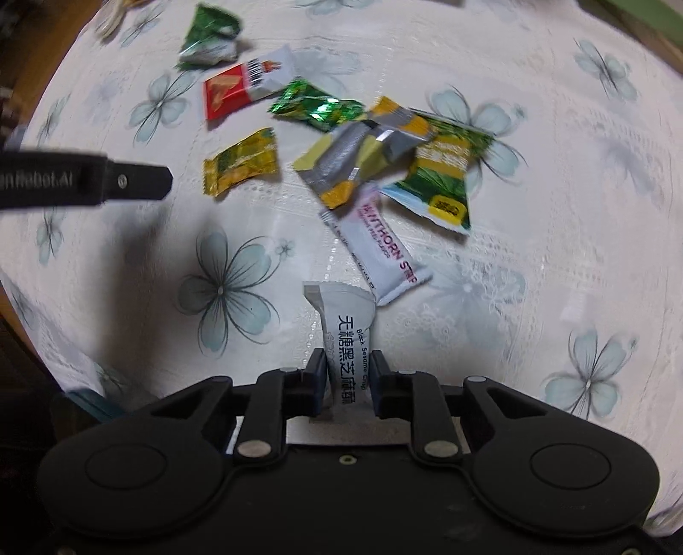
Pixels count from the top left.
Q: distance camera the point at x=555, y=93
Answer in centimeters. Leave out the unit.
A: 16.8
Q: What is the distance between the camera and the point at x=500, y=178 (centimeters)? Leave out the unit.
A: 17.1
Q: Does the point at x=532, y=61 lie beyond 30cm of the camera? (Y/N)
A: N
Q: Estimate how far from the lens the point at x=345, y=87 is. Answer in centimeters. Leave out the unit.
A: 18.6
